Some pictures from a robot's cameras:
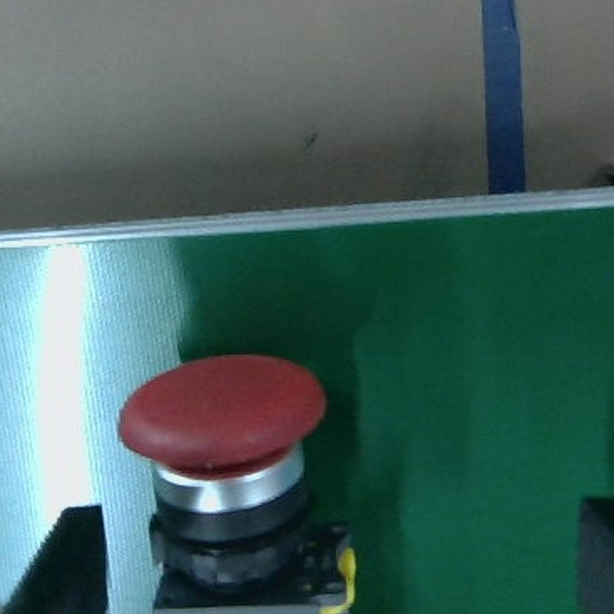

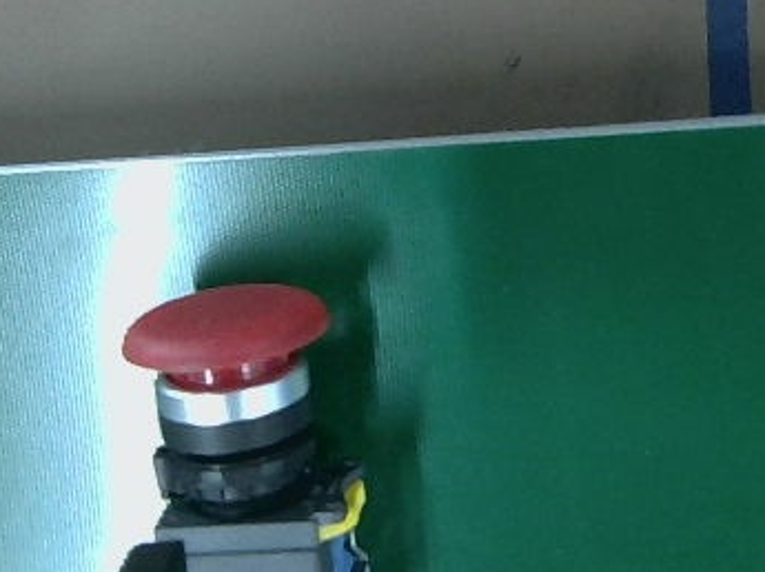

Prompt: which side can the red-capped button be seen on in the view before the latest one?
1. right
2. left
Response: 2

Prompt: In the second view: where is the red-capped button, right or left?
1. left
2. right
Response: 1

